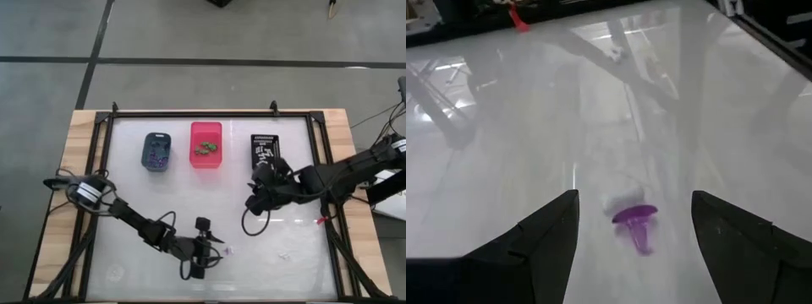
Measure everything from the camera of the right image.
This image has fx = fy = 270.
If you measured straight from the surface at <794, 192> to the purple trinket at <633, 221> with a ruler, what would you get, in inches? 3.5in.
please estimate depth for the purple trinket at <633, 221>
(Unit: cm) 14.8cm.
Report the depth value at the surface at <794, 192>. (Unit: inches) 5.8in.
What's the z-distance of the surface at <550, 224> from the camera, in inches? 2.9in.
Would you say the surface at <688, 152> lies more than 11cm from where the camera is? Yes.
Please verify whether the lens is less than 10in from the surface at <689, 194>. Yes.
